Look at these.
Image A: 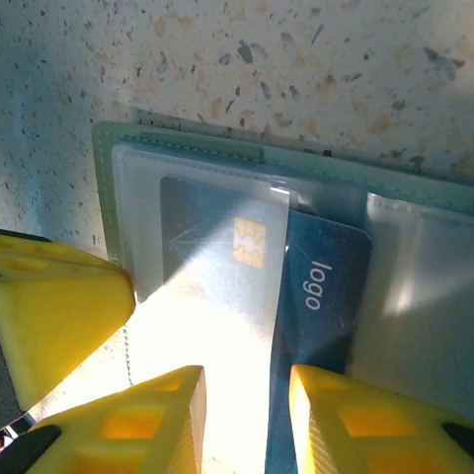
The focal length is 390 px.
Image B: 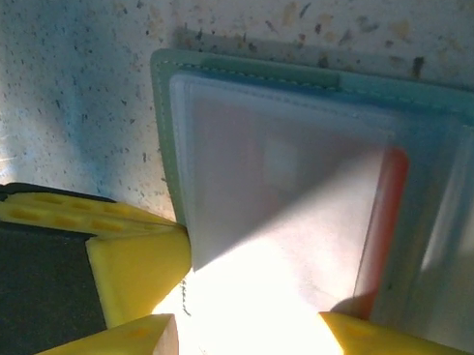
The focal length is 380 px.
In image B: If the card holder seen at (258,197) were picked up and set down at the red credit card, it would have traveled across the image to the right.
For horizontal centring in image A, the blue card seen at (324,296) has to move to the left.
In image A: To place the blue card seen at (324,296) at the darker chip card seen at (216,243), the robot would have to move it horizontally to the left in the image.
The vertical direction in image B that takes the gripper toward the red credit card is up.
